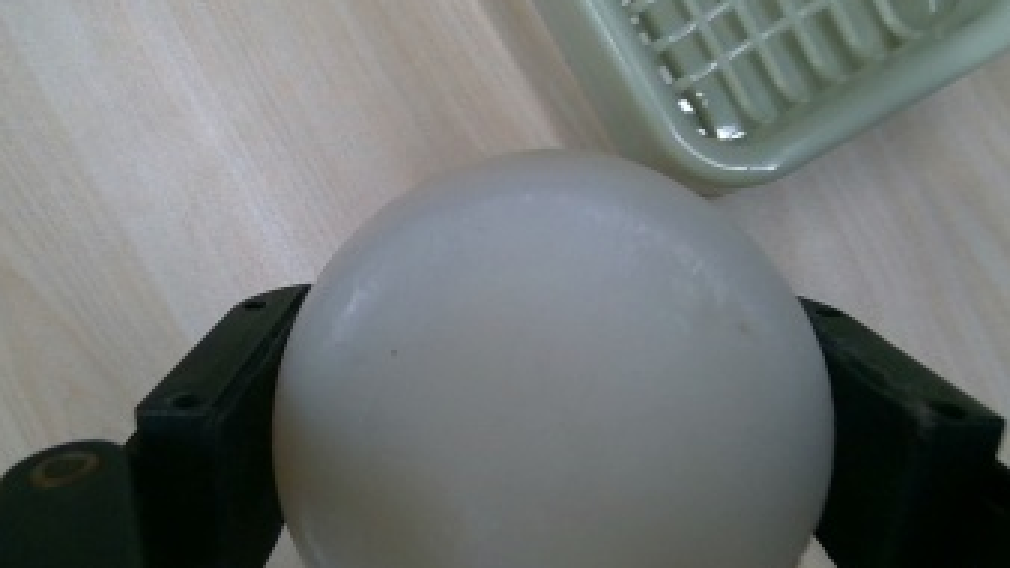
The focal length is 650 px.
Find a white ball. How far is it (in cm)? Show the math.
Location: (551, 423)
Edge pixels: (279, 394), (826, 394)
Apparent size = 826 - 279 = 547 px
Physical size ≈ 6.3 cm
Distance = focal length * physical size / apparent size = 650 * 6.3 / 547 = 7.5 cm
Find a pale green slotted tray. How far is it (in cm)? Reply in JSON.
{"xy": [754, 31], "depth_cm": 14.3}
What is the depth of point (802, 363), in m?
0.072
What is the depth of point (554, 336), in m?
0.070
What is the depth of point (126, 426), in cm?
17.7
